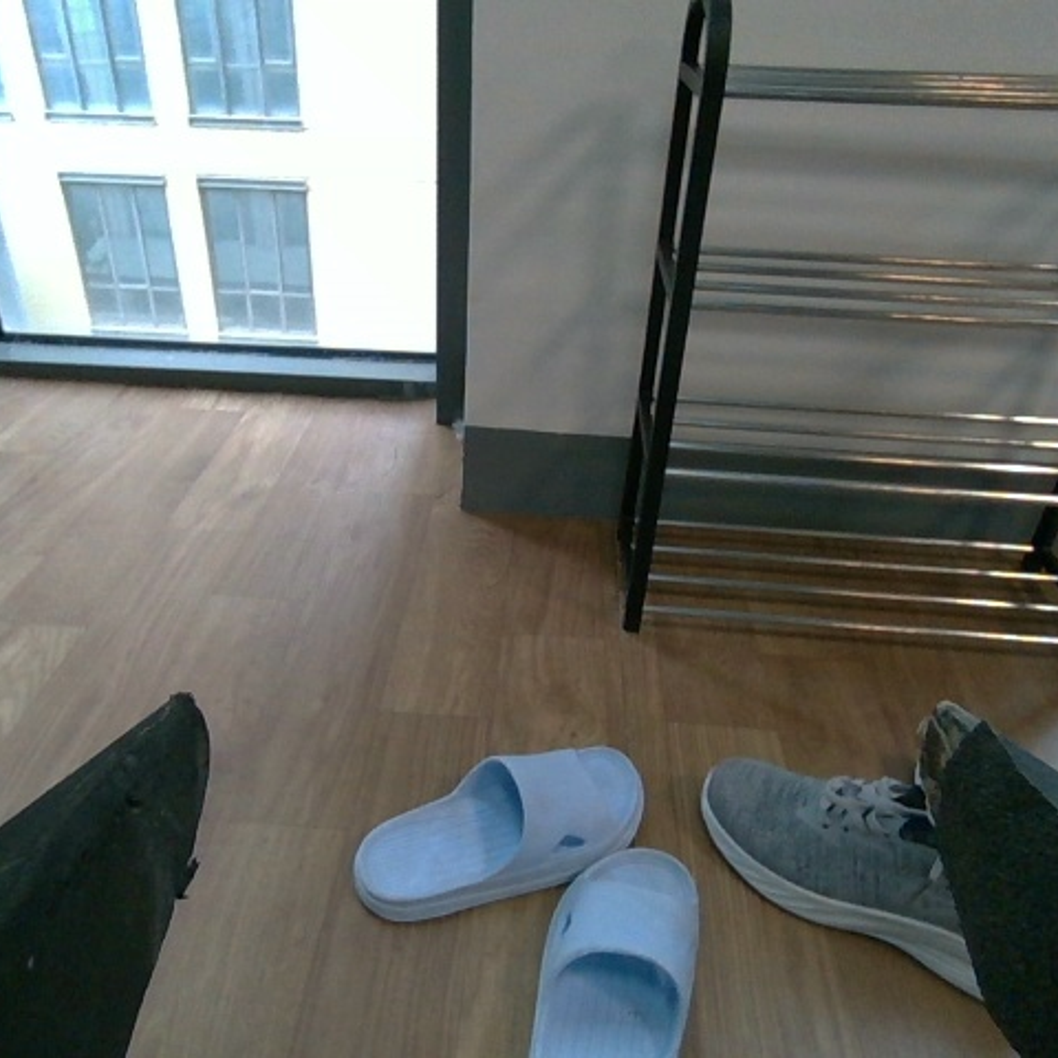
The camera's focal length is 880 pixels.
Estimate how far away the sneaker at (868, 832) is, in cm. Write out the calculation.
True size ~ 11.7 cm
Endpoints: (827, 924), (892, 782)
Size in pixels = sqrt((892 - 827)**2 + (924 - 782)**2) = 156 px
Distance from the camera = focal length * true size / size in pixels = 880 * 11.7 / 156 = 66.0 cm
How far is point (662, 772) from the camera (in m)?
0.730
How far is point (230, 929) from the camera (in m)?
0.618
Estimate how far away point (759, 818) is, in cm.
65.6
